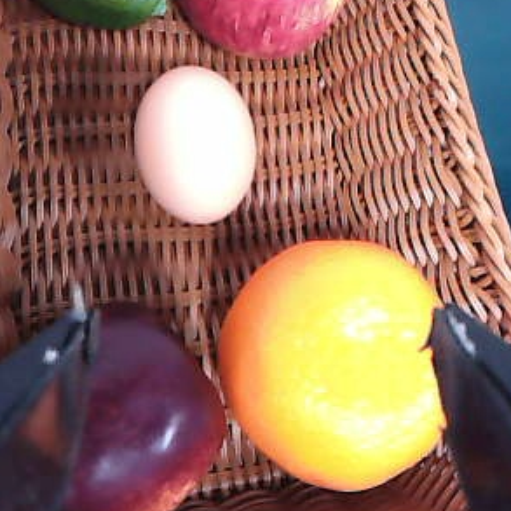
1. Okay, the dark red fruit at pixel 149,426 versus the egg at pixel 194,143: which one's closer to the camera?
the dark red fruit
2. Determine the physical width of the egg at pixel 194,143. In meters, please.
0.043 m
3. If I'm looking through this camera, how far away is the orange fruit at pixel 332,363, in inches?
9.3 in
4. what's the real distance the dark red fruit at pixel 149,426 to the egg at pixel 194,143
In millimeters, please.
96 mm
